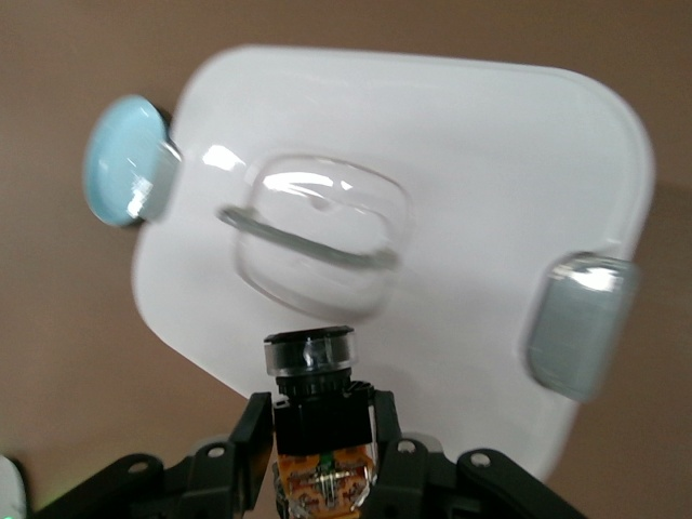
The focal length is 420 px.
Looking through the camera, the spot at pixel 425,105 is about 0.24 meters away.
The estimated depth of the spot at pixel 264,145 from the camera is 0.29 meters.
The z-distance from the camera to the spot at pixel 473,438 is 0.20 meters.
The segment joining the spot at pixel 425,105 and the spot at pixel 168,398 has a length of 0.47 meters.
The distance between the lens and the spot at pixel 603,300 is 0.18 meters.
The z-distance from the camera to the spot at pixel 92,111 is 0.66 meters.
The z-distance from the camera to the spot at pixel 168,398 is 0.52 meters.
